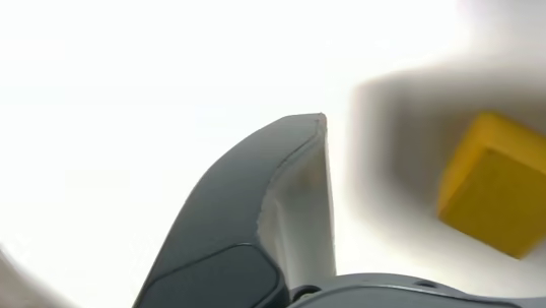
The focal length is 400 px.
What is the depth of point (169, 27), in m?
0.212
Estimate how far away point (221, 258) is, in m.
0.073
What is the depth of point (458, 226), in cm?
16.4
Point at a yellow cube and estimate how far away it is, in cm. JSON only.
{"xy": [513, 183], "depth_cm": 14.9}
